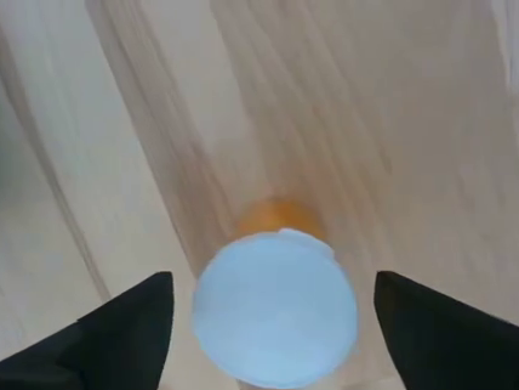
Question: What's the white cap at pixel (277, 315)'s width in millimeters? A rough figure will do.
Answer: 46 mm.

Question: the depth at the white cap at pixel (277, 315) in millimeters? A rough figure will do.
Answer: 109 mm.

